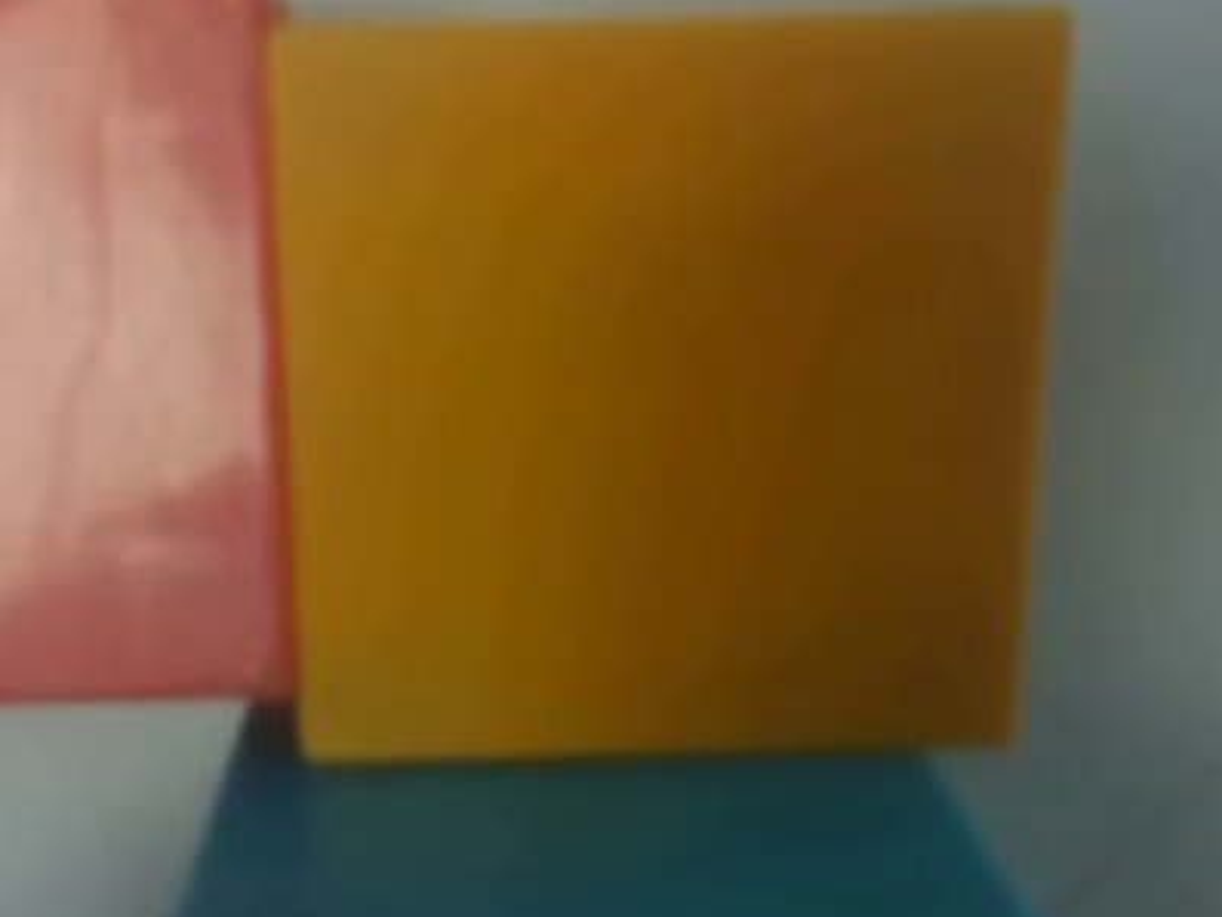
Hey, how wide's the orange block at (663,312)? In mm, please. 44 mm.
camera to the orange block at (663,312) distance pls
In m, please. 0.108 m.
